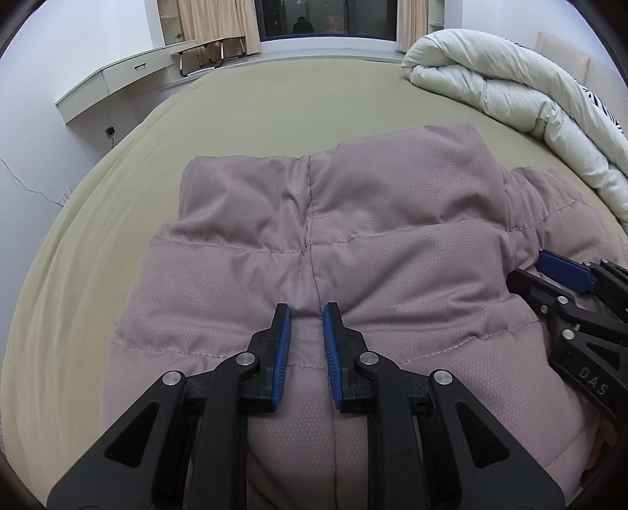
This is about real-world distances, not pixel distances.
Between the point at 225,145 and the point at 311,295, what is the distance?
0.963ft

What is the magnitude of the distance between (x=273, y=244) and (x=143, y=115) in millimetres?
2204

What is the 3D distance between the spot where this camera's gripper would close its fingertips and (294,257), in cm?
3.5

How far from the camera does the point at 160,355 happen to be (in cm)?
11.5

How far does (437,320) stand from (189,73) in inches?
86.95

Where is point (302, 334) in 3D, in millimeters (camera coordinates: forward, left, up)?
(115, 3, -38)

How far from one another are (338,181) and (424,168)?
0.053 meters

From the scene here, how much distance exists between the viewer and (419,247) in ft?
0.363

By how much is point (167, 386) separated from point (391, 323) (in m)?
0.096

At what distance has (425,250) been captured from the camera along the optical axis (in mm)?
110

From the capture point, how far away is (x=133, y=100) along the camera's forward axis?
1.286m

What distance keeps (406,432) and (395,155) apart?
139 mm

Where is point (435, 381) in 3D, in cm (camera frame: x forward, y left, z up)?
(6.2, -4.0, -4.0)

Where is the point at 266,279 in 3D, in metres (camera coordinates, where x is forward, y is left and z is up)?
(0.131, 0.023, -0.013)

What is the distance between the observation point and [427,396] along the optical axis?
6.1 centimetres

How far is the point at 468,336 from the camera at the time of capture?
0.096m

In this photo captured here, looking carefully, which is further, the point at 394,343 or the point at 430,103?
the point at 430,103

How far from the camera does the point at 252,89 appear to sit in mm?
515

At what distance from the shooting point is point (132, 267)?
0.191 m

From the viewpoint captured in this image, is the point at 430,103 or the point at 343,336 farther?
the point at 430,103

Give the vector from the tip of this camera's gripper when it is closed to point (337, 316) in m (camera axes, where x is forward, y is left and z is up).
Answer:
(-0.027, -0.012, 0.008)

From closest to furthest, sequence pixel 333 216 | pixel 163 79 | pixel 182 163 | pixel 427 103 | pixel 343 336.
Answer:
1. pixel 343 336
2. pixel 333 216
3. pixel 182 163
4. pixel 427 103
5. pixel 163 79

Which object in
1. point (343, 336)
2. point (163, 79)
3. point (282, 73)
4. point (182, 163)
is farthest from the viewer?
point (163, 79)

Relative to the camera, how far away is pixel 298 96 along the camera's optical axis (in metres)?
0.446

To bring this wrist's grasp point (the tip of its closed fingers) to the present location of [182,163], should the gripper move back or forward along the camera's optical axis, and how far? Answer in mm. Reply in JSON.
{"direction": "forward", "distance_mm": 168}

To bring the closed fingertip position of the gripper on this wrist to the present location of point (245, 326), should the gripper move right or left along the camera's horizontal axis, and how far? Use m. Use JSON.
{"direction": "left", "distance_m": 0.034}

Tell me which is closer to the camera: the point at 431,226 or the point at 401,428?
the point at 401,428
